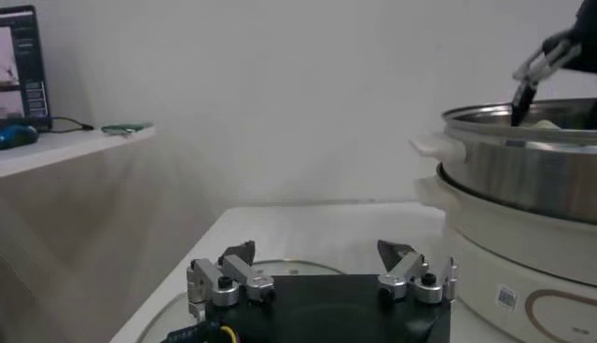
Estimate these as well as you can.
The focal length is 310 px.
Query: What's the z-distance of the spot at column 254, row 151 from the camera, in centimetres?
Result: 69.8 cm
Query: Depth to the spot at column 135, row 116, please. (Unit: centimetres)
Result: 70.8 cm
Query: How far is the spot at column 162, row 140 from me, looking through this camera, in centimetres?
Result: 71.8 cm
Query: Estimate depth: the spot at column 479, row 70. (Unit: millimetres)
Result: 594 mm
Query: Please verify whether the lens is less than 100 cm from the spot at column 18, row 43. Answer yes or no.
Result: Yes
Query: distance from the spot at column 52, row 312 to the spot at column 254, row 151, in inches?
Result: 32.8 in
